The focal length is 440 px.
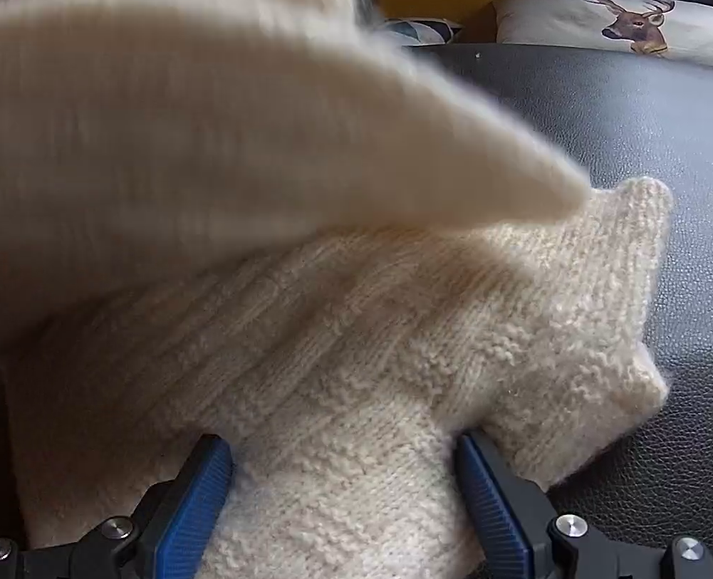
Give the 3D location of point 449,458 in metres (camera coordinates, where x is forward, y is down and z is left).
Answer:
(0.100, 0.041, -0.023)

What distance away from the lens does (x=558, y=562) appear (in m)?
0.060

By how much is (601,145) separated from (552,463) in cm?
19.2

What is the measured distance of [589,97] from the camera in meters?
0.248

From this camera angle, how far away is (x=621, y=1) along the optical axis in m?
0.527

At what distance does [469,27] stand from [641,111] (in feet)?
2.492

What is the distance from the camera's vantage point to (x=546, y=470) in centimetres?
9.8

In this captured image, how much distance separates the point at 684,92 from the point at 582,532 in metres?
0.322

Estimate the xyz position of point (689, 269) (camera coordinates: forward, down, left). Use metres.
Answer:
(0.144, -0.011, -0.140)

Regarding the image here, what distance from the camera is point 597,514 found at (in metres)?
0.102

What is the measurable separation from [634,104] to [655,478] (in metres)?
0.244

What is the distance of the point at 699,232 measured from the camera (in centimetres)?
15.4

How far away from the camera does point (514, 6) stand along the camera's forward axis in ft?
2.158

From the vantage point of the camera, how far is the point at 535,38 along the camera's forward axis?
596 millimetres

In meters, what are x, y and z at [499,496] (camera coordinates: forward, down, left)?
(0.077, 0.041, -0.029)

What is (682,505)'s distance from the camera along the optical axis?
9.2 centimetres
